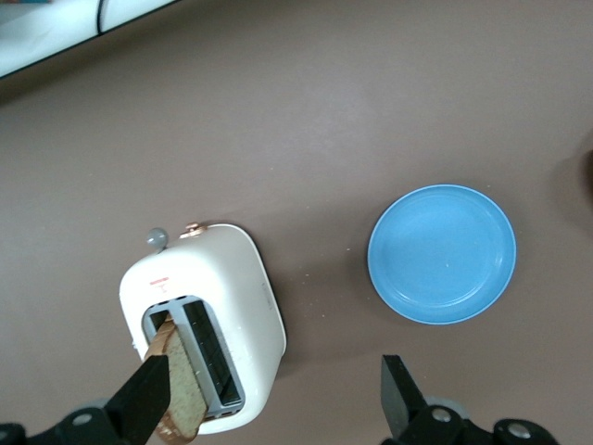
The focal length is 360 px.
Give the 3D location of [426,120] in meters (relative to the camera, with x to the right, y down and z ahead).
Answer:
(0.172, -0.143, 0.485)

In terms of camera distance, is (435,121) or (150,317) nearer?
(150,317)

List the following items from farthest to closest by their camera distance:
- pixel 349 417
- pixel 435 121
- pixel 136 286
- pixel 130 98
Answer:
1. pixel 349 417
2. pixel 130 98
3. pixel 435 121
4. pixel 136 286

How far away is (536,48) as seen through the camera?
45.6 centimetres

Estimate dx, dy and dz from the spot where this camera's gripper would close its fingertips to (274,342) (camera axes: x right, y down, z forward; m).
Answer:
(-0.023, 0.093, 0.318)

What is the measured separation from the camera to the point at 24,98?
534mm

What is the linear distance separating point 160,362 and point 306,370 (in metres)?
0.465

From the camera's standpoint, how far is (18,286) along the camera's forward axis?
1.945 feet

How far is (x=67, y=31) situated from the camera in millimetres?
503

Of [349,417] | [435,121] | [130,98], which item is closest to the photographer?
[435,121]

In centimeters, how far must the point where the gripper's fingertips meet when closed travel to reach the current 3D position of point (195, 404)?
27.9

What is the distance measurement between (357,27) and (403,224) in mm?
273

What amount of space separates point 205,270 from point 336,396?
0.333 meters

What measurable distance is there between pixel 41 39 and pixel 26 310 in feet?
1.404

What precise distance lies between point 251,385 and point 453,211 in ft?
1.136

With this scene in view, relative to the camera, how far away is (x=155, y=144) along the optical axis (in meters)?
0.527

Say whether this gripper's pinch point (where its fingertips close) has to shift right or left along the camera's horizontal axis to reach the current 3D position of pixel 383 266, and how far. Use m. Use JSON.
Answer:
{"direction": "right", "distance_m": 0.130}

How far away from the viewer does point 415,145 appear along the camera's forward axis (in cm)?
49.2

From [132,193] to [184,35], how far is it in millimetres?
240

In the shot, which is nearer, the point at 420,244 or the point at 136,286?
the point at 136,286

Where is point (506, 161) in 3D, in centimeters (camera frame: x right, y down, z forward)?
(28.1, -8.8, 48.5)

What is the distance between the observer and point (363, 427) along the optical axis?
57.7 cm

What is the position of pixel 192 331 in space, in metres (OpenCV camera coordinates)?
(-0.121, 0.118, 0.403)

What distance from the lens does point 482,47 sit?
462 mm

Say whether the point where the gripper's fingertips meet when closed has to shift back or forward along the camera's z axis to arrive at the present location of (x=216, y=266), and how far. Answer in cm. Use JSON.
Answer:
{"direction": "forward", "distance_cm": 23.0}

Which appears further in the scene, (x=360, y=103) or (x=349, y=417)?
(x=349, y=417)

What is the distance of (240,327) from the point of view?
0.396 metres
